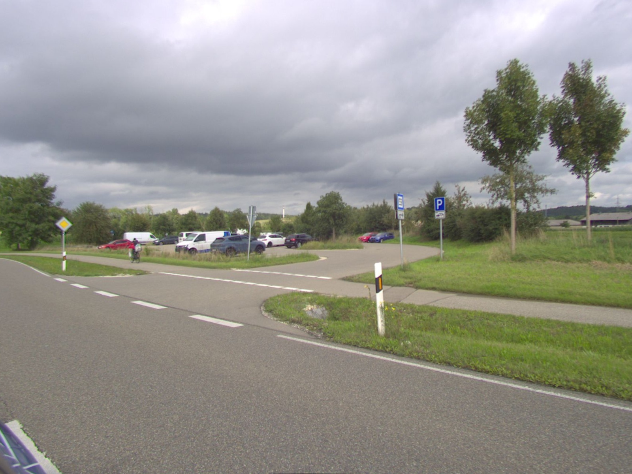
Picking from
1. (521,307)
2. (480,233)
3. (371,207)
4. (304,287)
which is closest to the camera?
(521,307)

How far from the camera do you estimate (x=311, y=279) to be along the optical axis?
48.6 ft

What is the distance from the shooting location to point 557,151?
17.7 m

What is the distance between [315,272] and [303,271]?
912mm

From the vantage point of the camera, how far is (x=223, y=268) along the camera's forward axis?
2126cm

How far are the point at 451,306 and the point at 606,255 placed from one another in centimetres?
774

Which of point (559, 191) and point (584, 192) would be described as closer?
point (584, 192)

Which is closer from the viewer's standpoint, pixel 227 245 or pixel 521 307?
pixel 521 307

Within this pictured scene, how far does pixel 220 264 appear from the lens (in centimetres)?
2557

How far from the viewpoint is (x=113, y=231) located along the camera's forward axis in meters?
75.8

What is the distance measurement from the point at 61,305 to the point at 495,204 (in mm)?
24646

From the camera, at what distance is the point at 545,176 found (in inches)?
937

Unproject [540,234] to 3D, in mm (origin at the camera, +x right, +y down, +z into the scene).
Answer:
(10867, -115, 19175)

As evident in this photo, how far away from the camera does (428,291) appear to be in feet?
38.5

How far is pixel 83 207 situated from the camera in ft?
232

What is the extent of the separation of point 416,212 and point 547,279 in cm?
3630

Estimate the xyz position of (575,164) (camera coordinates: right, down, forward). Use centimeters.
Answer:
(1058, -285, 1619)

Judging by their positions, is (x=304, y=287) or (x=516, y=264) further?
(x=516, y=264)

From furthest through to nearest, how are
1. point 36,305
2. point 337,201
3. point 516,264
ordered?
1. point 337,201
2. point 516,264
3. point 36,305

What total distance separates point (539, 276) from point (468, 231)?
17710 mm

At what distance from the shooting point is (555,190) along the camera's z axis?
2299 cm

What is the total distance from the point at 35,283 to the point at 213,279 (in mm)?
7127

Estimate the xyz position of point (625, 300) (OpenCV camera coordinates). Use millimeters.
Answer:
(7001, 1400, 9015)
